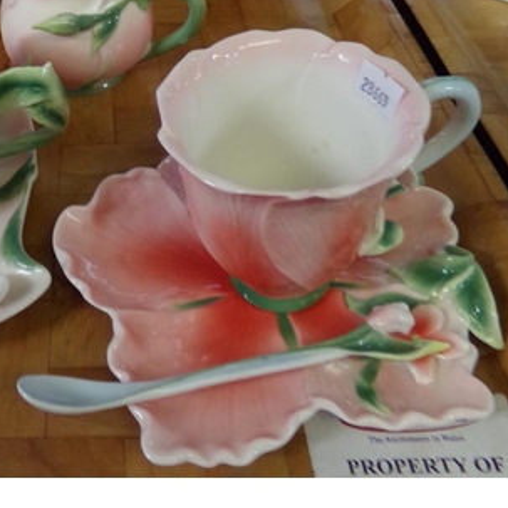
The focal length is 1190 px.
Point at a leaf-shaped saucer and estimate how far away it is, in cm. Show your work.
Location: (232, 326)
Endpoints: (67, 275), (497, 346)
Size in the image = √((497 - 67)² + (346 - 275)²) = 436 px
Real size ≈ 19.0 cm
Distance = focal length · real size / size in the image = 1190 · 19.0 / 436 = 51.9 cm
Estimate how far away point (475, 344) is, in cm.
51.6
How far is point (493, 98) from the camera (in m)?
0.62
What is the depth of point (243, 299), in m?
0.53
